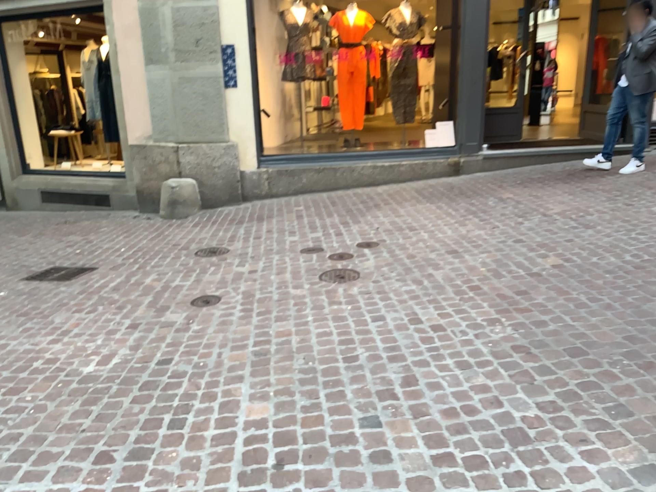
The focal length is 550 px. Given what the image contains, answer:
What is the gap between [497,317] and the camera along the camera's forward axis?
2.96m

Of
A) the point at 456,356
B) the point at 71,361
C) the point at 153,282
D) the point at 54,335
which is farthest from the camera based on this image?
the point at 153,282

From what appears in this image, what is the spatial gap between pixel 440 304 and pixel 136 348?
173 cm

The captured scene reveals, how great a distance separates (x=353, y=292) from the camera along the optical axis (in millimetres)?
3516

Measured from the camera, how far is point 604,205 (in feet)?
16.1

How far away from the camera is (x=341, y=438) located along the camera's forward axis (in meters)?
2.08

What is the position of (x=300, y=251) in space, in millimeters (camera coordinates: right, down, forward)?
(-185, 40, 4492)

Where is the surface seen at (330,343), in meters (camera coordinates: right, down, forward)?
(0.04, 0.50, 2.85)

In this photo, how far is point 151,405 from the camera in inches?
94.6

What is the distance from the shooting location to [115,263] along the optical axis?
462 cm

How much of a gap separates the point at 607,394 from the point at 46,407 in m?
2.39

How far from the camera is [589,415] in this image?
6.84ft

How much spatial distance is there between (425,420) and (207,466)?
2.76 feet

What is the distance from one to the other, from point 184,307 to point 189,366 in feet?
2.78

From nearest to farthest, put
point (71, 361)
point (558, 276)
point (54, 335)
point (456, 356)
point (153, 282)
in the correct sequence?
1. point (456, 356)
2. point (71, 361)
3. point (54, 335)
4. point (558, 276)
5. point (153, 282)

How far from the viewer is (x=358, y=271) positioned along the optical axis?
12.8 feet

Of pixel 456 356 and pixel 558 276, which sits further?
pixel 558 276

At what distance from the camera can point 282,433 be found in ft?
7.02

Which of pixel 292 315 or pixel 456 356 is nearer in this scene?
pixel 456 356

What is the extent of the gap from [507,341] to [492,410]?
61 centimetres

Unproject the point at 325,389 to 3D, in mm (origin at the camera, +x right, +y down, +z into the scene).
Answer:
(13, 632, 2416)

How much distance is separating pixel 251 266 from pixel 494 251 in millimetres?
1829

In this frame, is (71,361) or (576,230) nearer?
(71,361)
